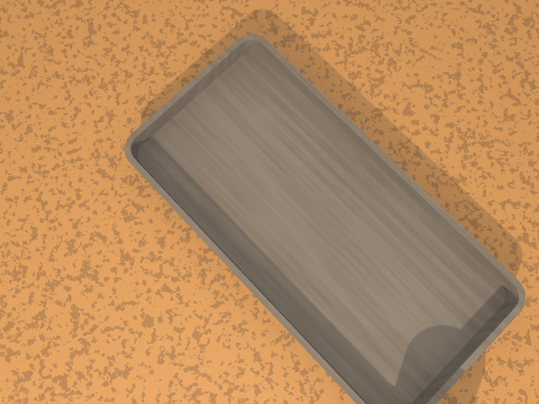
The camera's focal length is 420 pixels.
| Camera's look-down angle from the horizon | 81 deg |
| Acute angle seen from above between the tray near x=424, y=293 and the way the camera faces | 41 deg |
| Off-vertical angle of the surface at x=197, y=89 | 1 deg |
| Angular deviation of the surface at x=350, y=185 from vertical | 90 deg |
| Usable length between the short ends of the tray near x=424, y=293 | 0.25m |
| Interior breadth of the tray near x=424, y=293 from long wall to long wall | 0.12m |
